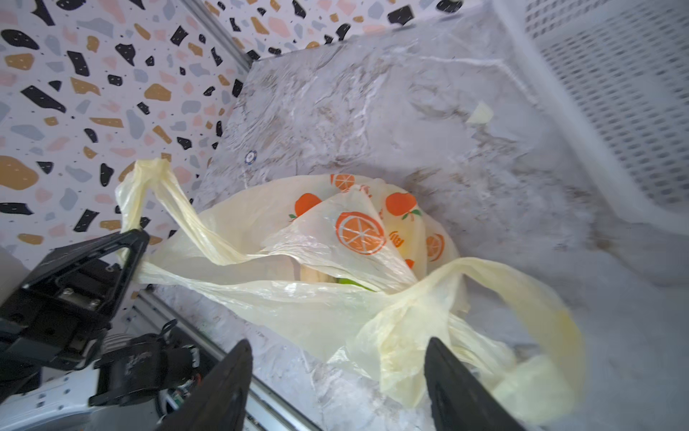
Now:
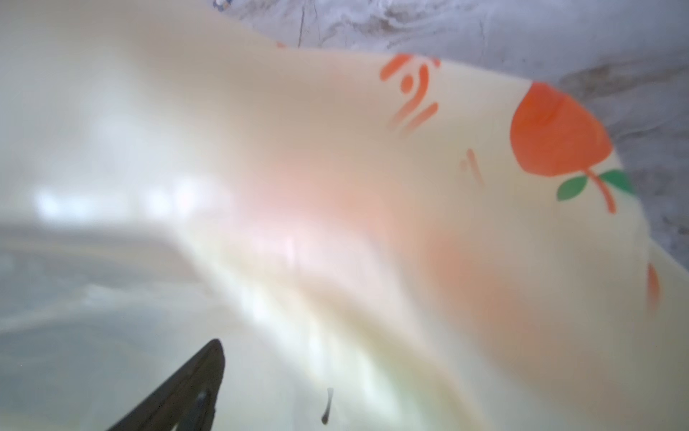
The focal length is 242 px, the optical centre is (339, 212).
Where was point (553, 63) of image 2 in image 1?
[402, 172]
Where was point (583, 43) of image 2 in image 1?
[409, 164]
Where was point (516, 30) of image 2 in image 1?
[387, 161]
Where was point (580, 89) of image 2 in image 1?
[412, 180]
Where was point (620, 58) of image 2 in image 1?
[421, 168]
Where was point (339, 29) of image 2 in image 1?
[316, 168]
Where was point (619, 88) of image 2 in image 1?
[424, 178]
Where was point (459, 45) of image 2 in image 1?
[368, 169]
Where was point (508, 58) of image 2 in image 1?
[386, 172]
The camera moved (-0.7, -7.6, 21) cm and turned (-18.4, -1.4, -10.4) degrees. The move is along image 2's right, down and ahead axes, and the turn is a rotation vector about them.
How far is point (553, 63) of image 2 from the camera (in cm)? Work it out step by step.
Match in image 1: (402, 172)
Lens distortion: small, but non-square pixels can throw off triangulation
Depth by eye ≈ 16.4 cm
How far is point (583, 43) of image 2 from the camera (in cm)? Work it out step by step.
Match in image 1: (409, 164)
Lens distortion: small, but non-square pixels can throw off triangulation
Depth by eye ≈ 15.8 cm
